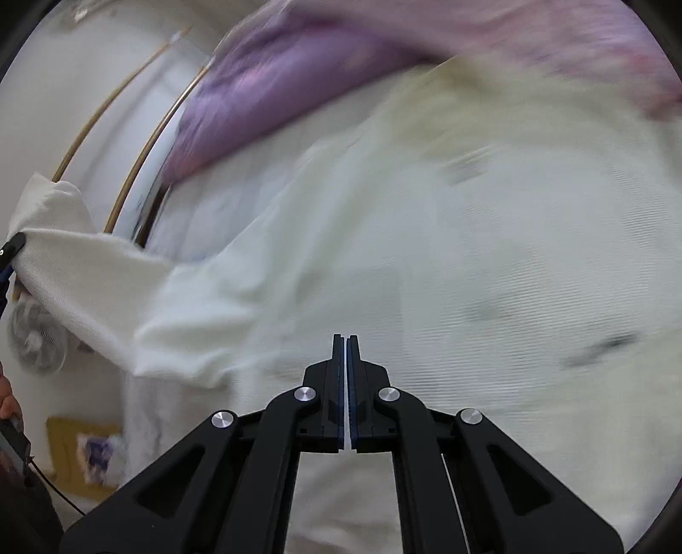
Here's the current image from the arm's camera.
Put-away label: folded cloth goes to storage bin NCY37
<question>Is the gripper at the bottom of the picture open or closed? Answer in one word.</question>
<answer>Closed</answer>
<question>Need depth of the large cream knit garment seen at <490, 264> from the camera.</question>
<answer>about 18.9 cm</answer>
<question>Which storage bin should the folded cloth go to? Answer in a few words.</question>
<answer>Storage bin NCY37</answer>
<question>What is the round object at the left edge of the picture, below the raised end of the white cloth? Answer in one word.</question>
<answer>Fan</answer>
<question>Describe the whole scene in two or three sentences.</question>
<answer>A large white or cream piece of fabric is spread out over a pale surface, with one end held up by a dark gripper at the left edge. Purple and pink fabric lies along the top, and another black gripper points in from the bottom. Part of a hand, a round fan and a yellowish-brown object can be seen on the left side.</answer>
